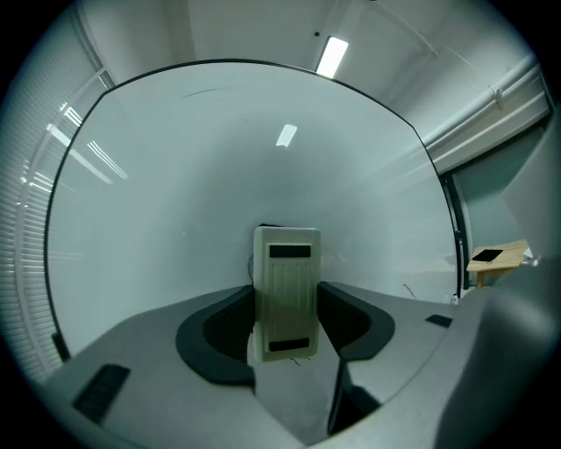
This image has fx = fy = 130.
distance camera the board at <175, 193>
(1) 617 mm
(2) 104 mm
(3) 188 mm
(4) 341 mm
2
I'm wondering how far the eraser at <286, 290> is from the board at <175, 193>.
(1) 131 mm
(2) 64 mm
1
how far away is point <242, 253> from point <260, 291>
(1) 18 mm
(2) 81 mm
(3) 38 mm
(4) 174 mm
3
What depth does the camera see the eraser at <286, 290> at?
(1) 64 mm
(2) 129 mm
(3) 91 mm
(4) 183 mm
3
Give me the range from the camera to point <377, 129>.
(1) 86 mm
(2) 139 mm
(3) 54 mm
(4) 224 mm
4
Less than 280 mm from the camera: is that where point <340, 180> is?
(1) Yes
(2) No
1
